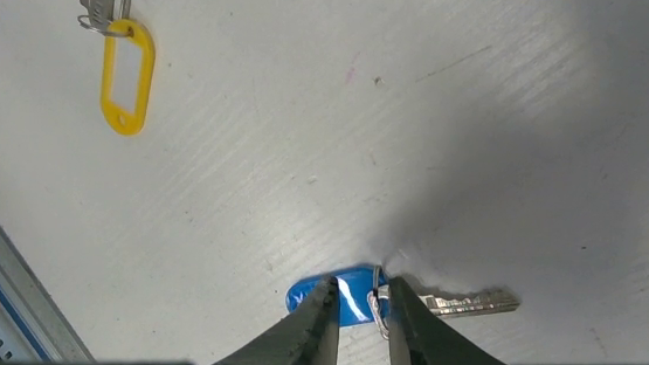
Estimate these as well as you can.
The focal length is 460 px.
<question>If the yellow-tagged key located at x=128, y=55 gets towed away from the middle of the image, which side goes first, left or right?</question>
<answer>left</answer>
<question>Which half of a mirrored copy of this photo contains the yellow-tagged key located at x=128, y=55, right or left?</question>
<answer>right</answer>
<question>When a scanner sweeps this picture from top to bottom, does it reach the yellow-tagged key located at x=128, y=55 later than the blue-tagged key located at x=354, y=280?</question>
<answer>no</answer>
